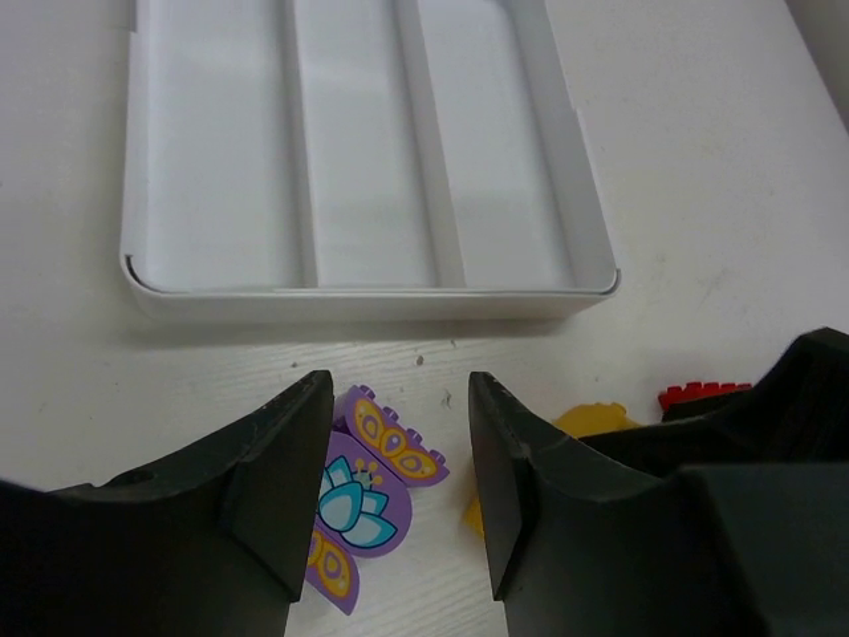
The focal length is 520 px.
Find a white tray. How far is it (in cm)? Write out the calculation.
Position in the image: (342, 159)
Opposite edges: (128, 160), (587, 160)
Size in pixels = 587 − 128 = 459 px
Actual size ≈ 26.5 cm
Distance = focal length × actual size / size in pixels = 520 × 26.5 / 459 = 30.0 cm
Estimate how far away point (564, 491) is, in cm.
6.4
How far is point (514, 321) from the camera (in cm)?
32.8
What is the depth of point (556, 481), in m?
0.072
